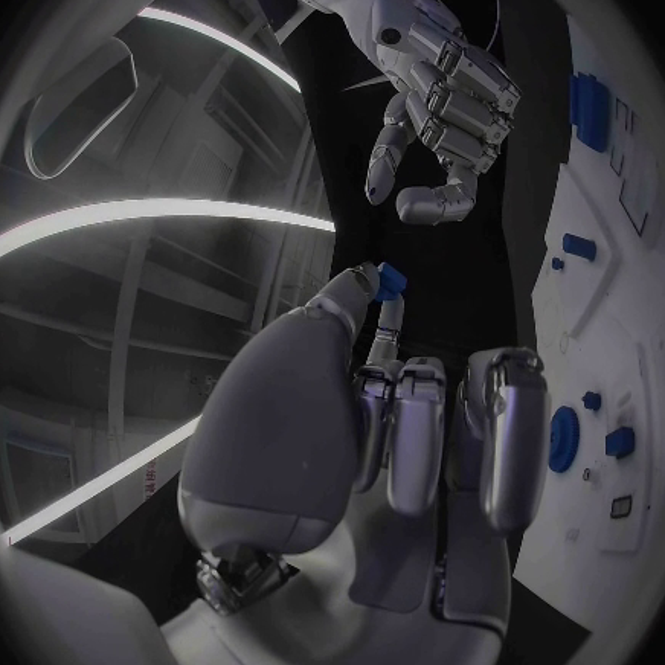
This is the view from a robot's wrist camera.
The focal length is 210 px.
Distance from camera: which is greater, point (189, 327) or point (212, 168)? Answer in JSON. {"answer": "point (189, 327)"}
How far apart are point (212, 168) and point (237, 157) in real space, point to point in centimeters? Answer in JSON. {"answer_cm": 29}
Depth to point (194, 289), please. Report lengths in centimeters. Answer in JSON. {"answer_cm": 209}
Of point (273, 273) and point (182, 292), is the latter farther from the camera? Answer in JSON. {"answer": false}
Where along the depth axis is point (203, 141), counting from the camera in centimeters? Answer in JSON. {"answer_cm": 163}
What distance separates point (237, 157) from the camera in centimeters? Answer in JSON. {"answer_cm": 188}
